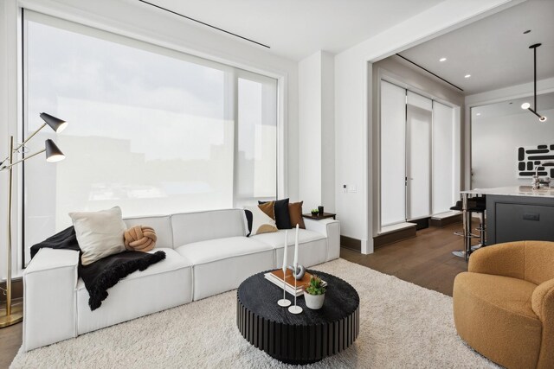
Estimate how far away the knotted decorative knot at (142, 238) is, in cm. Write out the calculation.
Opposite edges: (123, 238), (157, 238)
Actual size ≈ 31.5 cm
Size in the image = 157 − 123 = 34 px
Focal length ≈ 260 px
Distance from the camera = focal length × actual size / size in the image = 260 × 31.5 / 34 = 240.9 cm
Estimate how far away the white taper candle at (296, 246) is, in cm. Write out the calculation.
Opposite edges: (297, 224), (295, 268)
Actual size ≈ 28.9 cm
Size in the image = √((297 − 295)² + (268 − 224)²) = 44 px
Distance from the camera = focal length × actual size / size in the image = 260 × 28.9 / 44 = 170.8 cm
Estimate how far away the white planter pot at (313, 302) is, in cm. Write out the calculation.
Opposite edges: (303, 296), (325, 296)
Actual size ≈ 12.5 cm
Size in the image = 325 − 303 = 22 px
Distance from the camera = focal length × actual size / size in the image = 260 × 12.5 / 22 = 147.7 cm
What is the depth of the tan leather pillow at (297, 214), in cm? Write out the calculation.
Opposite edges: (299, 201), (301, 228)
Actual size ≈ 38.1 cm
Size in the image = √((301 − 299)² + (228 − 201)²) = 27 px
Distance from the camera = focal length × actual size / size in the image = 260 × 38.1 / 27 = 366.9 cm
